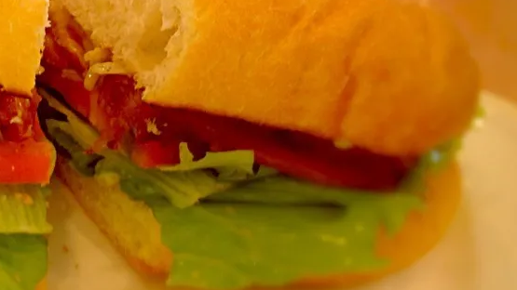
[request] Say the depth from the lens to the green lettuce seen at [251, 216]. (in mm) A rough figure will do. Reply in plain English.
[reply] From the lens, the green lettuce seen at [251, 216] is about 265 millimetres away.
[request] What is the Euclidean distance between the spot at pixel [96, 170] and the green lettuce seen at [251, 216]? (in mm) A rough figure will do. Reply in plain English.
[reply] The vector from the spot at pixel [96, 170] to the green lettuce seen at [251, 216] has a length of 41 millimetres.
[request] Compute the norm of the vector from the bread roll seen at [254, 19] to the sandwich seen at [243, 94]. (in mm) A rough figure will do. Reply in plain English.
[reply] The Euclidean distance from the bread roll seen at [254, 19] to the sandwich seen at [243, 94] measures 17 millimetres.
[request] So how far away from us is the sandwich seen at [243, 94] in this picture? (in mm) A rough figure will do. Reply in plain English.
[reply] Relative to the camera, the sandwich seen at [243, 94] sits at a depth of 262 millimetres.
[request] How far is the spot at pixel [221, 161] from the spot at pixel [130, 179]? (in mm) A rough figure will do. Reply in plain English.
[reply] distance from the spot at pixel [221, 161] to the spot at pixel [130, 179] is roughly 26 millimetres
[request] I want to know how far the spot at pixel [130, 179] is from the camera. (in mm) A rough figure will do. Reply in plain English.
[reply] The camera is separated from the spot at pixel [130, 179] by 279 millimetres.
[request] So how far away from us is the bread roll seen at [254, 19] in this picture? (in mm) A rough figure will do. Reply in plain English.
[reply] The scene depth at the bread roll seen at [254, 19] is 263 millimetres.
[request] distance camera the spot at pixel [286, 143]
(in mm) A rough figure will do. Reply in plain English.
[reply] The camera is separated from the spot at pixel [286, 143] by 272 millimetres.
